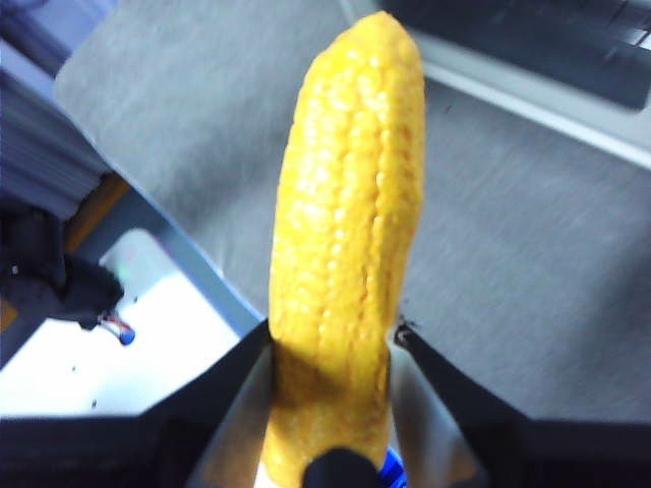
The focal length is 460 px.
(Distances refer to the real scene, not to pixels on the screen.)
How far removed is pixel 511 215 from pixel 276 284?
306 mm

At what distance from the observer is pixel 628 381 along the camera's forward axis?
30.6 cm

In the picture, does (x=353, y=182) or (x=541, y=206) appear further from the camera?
(x=541, y=206)

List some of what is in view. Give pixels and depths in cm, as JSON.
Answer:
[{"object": "corn", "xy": [346, 203], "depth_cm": 10.2}, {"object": "grey table", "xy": [530, 284], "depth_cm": 34.9}]

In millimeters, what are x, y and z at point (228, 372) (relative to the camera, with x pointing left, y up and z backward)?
(22, -27, -95)

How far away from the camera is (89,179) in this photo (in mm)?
1615

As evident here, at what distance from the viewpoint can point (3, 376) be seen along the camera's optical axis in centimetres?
51.2

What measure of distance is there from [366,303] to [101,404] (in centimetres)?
44.1

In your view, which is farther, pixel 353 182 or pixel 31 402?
pixel 31 402

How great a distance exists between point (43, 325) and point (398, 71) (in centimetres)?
55.1

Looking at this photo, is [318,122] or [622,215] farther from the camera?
[622,215]

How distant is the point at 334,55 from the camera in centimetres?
10.3

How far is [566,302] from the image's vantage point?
33.6 centimetres

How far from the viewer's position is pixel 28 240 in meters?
0.394

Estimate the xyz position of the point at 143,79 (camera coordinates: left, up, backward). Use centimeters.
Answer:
(25.2, 21.7, -61.2)

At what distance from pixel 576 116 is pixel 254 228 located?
0.295m

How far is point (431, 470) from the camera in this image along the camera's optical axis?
9.1 cm

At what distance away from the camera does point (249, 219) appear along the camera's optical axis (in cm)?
46.6
